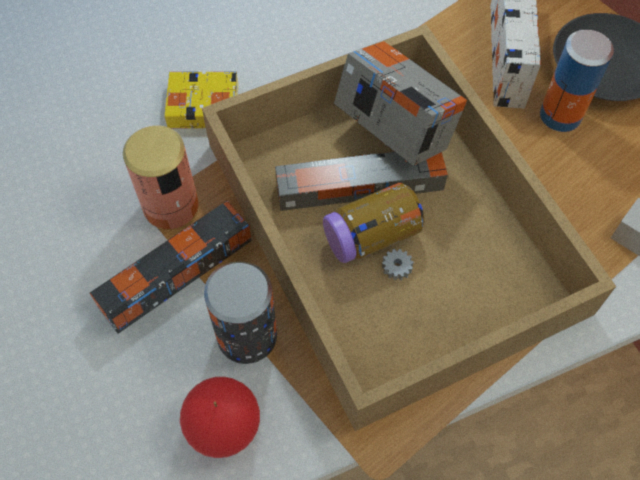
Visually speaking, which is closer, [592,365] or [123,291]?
[123,291]

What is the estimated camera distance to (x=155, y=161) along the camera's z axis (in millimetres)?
852

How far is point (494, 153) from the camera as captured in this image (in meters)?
0.945

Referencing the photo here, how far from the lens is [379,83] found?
0.912 m

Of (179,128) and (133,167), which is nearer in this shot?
(133,167)

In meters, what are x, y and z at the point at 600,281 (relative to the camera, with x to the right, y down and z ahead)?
(0.291, 0.043, 0.838)

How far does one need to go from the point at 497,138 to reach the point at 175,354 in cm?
43.5

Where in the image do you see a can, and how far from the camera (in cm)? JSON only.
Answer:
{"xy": [161, 176], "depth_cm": 85.1}

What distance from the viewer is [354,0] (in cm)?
112.9

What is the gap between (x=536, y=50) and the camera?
0.973 m

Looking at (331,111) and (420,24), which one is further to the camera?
(420,24)

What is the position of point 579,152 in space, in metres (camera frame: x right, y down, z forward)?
(0.323, -0.109, 1.006)

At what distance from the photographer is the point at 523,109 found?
1.038 meters

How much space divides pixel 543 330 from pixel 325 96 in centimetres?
39.3

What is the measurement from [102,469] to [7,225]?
0.321m

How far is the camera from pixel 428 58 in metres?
1.010

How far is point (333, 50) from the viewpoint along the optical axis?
3.562ft

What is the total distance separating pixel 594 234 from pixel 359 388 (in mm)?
362
